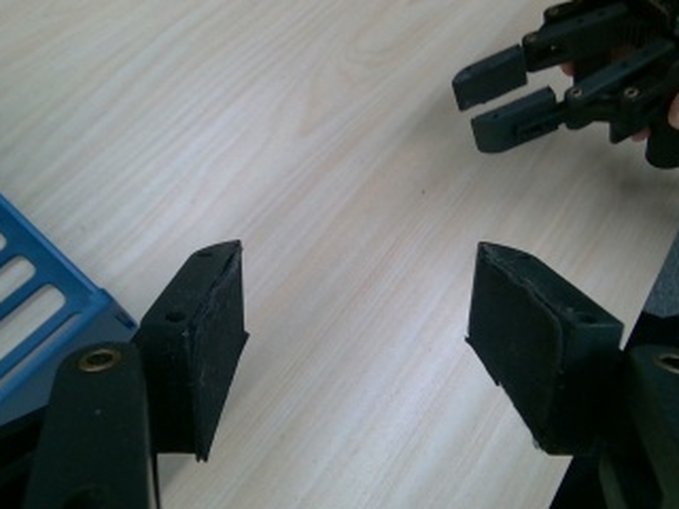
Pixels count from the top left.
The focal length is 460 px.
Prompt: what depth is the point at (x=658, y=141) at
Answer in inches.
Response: It's about 11.0 in away.

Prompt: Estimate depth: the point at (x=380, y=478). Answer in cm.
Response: Approximately 23.5 cm.

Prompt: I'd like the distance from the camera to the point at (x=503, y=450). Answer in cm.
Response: The depth is 25.1 cm.

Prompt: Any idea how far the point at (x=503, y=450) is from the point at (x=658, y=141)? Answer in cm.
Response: ~20.3 cm

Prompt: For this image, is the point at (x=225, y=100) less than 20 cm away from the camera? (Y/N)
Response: N

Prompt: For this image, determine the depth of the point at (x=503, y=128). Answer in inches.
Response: Estimated at 9.3 in.

